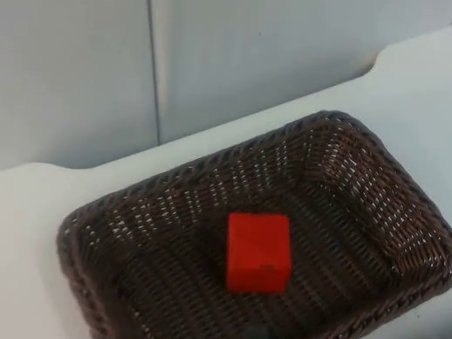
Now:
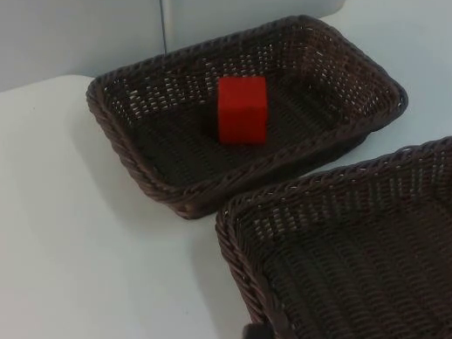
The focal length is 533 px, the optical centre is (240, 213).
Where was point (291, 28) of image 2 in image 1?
[320, 129]
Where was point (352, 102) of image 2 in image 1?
[391, 234]
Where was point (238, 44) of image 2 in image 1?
[253, 155]
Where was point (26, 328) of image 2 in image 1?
out of view
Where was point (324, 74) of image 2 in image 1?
[356, 188]
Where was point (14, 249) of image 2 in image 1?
out of view
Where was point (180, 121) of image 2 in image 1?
[176, 250]
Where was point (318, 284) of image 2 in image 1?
out of view
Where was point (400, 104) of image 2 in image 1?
out of view
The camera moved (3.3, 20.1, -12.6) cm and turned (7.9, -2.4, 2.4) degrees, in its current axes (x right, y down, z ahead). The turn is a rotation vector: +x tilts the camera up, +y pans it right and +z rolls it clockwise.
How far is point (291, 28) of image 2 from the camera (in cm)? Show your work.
Match in image 1: (320, 129)
Lens distortion: small
With the camera's turn undone = (320, 129) rotated by (-7.9, 2.4, -2.4) degrees = (340, 199)
Parallax in y = 199 - 28 = 171 px
Pixels from centre = 199 - 213 = -14 px
Depth = (focal length * move down - pixels from centre * move ahead) / parallax = (533 * 20.1 - (-14) * (-12.6)) / 171 = (10713.3 - 176.4) / 171 = 10536.9 / 171 = 61.6 cm
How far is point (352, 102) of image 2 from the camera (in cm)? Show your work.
Match in image 1: (391, 234)
Lens distortion: small
With the camera's turn undone = (391, 234) rotated by (-7.9, 2.4, -2.4) degrees = (420, 302)
Parallax in y = 302 - 102 = 200 px
Pixels from centre = 302 - 213 = 89 px
Depth = (focal length * move down - pixels from centre * move ahead) / parallax = (533 * 20.1 - 89 * (-12.6)) / 200 = (10713.3 - (-1121.4)) / 200 = 11834.7 / 200 = 59.2 cm
